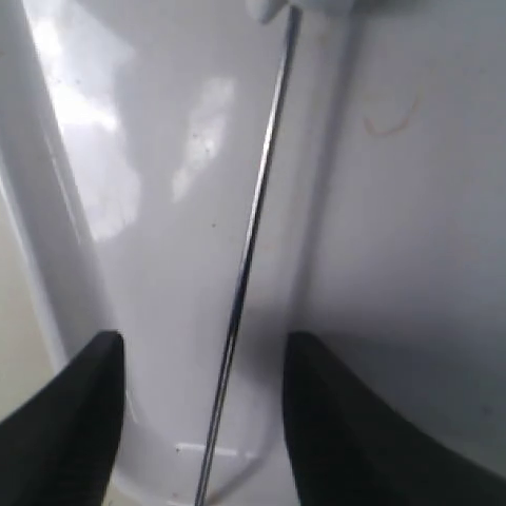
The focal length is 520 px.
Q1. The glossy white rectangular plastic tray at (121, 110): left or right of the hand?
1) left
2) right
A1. 1

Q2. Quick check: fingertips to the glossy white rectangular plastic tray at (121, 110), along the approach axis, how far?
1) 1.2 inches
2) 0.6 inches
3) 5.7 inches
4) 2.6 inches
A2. 1

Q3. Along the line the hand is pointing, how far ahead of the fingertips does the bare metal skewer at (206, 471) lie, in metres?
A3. 0.011 metres

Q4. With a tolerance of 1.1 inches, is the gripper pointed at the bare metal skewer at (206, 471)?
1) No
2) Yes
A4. 1

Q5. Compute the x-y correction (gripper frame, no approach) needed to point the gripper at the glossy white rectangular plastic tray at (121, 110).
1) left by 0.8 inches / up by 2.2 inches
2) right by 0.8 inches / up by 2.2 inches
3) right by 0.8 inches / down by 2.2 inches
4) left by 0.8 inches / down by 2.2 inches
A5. 1

